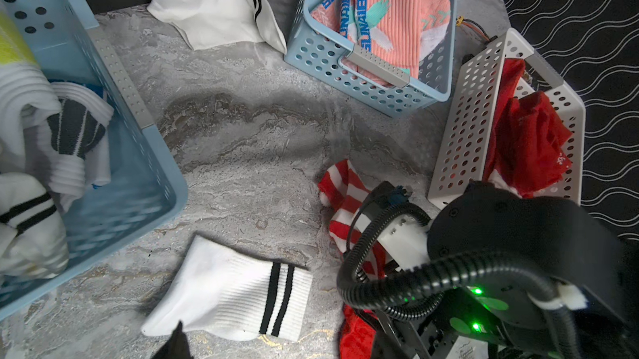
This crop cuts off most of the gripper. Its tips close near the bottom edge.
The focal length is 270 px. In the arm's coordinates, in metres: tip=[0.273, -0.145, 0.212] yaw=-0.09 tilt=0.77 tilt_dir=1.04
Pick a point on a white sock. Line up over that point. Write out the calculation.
White sock: at (235, 295)
Spot straight below the gripper: (209, 292)
Gap right in the image ≈ 0.027 m
Gap up in the image ≈ -0.005 m
Image right, in the arm's axes = (cos(yaw), sin(yaw)) = (cos(-0.09), sin(-0.09)) = (0.996, -0.090)
Image up, in the arm's axes = (-sin(yaw), cos(yaw)) = (0.090, 0.996)
Move = gap right × image right + gap up × image up = 0.027 × (0.996, -0.090) + (-0.005) × (0.090, 0.996) = (0.026, -0.007) m
New position = tip + move = (0.273, -0.145) + (0.026, -0.007) = (0.299, -0.152) m
Distance to move = √(0.026² + (-0.007)²) = 0.027 m
Already lined up (within 0.02 m)? 0.027 ≥ 0.02, so no
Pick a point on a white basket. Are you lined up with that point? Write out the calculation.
White basket: at (466, 132)
Spot straight below the gripper: (209, 292)
Gap right in the image ≈ 0.351 m
Gap up in the image ≈ 0.195 m
Image right, in the arm's axes = (cos(yaw), sin(yaw)) = (cos(-0.09), sin(-0.09)) = (0.996, -0.090)
Image up, in the arm's axes = (-sin(yaw), cos(yaw)) = (0.090, 0.996)
Move = gap right × image right + gap up × image up = 0.351 × (0.996, -0.090) + 0.195 × (0.090, 0.996) = (0.367, 0.163) m
New position = tip + move = (0.273, -0.145) + (0.367, 0.163) = (0.640, 0.018) m
Distance to move = √(0.367² + 0.163²) = 0.402 m
Lined up (within 0.02 m)? 0.402 ≥ 0.02, so no
